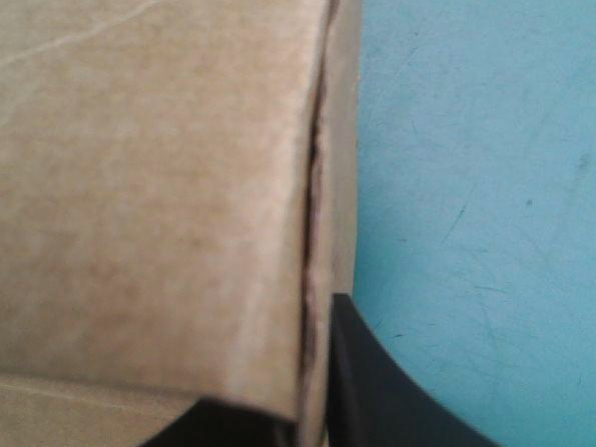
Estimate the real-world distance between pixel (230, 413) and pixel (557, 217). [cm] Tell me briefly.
The estimated distance from pixel (557, 217) to pixel (230, 413) is 26.1 cm.
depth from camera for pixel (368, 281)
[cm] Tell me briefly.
Relative to the camera, pixel (368, 281) sits at a depth of 29.1 cm.
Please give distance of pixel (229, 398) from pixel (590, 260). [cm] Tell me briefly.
The distance separating pixel (229, 398) and pixel (590, 260) is roughly 26.7 cm.
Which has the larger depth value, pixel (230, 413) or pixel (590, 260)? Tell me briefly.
Checking pixel (230, 413) against pixel (590, 260), the farther from the camera turns out to be pixel (590, 260).
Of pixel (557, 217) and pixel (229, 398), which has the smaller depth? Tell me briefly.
Weighing pixel (557, 217) against pixel (229, 398) for camera distance, the nearer is pixel (229, 398).
